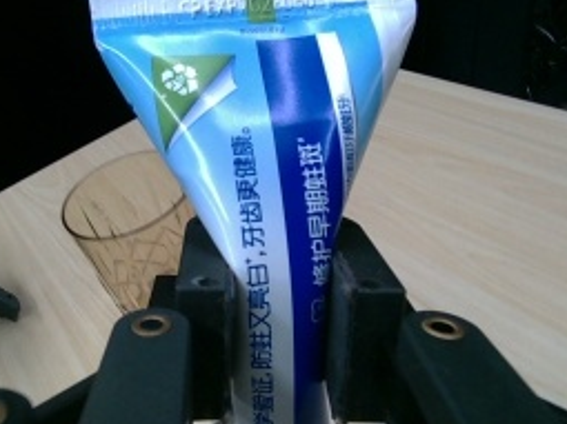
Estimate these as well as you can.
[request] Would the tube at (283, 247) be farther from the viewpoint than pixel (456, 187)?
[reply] Nope.
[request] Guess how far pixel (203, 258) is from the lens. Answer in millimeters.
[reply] 82
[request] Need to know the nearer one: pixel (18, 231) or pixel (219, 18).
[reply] pixel (219, 18)
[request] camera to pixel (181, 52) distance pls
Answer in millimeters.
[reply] 80
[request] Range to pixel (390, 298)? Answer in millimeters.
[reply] 75
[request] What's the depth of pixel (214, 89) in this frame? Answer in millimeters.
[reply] 80
